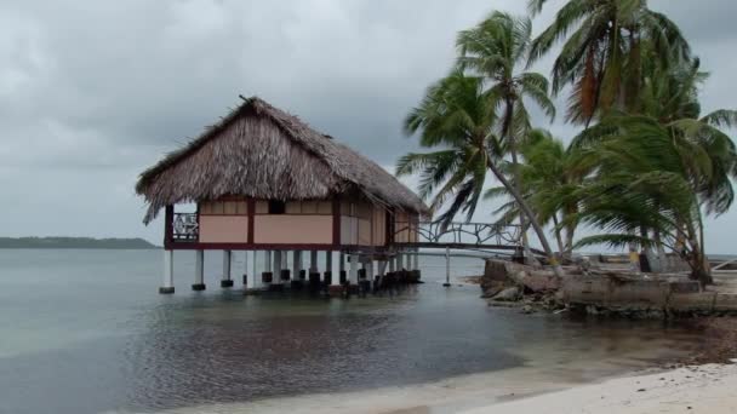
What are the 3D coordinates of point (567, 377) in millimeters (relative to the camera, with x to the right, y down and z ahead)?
(2554, 2181, 9617)

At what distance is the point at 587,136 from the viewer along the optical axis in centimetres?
1877

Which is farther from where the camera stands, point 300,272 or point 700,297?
point 300,272

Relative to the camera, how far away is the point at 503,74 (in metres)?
18.7

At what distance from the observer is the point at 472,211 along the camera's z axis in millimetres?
20562

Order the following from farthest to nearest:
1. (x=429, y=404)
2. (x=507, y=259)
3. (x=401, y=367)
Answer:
(x=507, y=259), (x=401, y=367), (x=429, y=404)

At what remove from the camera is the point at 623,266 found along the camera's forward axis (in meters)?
24.9

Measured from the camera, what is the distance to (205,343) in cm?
1361

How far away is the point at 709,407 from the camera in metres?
6.09

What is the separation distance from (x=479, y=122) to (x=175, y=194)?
8.90 meters

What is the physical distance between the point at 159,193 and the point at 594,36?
12.6m

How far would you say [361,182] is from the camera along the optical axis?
2127cm

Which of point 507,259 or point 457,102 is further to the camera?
point 507,259

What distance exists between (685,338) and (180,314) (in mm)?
11772

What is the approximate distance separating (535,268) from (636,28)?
7.60m

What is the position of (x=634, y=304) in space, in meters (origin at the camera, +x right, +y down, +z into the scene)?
(5.59, 2.05, 15.77)

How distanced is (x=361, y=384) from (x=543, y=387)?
2.35m

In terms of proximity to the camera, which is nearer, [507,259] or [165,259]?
[165,259]

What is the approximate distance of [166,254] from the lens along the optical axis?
22.9 meters

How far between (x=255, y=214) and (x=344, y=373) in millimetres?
11592

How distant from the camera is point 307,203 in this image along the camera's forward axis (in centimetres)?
2147

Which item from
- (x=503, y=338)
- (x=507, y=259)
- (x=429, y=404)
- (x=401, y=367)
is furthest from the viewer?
(x=507, y=259)

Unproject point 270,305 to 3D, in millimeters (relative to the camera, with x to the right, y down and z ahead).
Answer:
(-2650, 2683, 20391)
